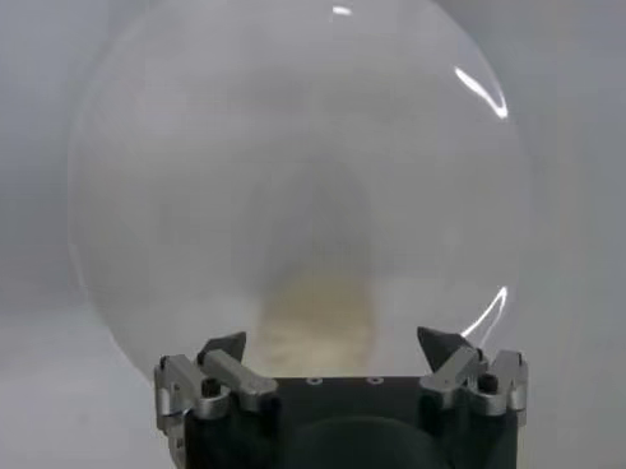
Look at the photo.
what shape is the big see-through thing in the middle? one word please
round
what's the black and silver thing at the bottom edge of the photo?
it's a robot gripper with two fingers.
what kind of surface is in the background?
it's a plain, light grey surface.
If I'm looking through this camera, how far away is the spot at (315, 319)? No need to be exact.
Around 0.30 m.
